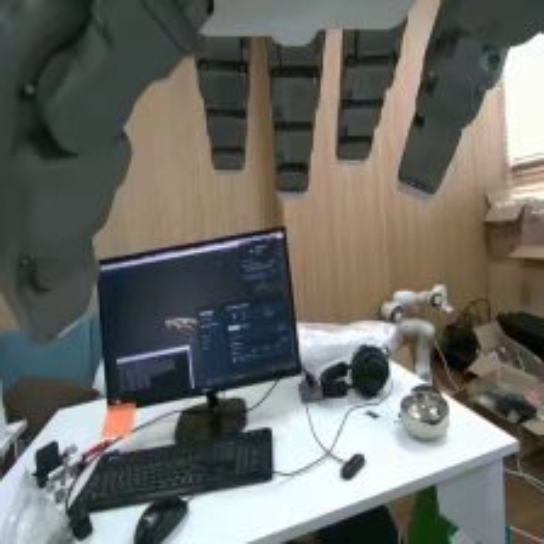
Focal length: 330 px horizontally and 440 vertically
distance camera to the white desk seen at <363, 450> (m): 0.766
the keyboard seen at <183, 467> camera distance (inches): 30.4
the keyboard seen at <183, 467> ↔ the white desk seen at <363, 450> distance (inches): 16.5
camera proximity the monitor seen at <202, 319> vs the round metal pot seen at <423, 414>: round metal pot
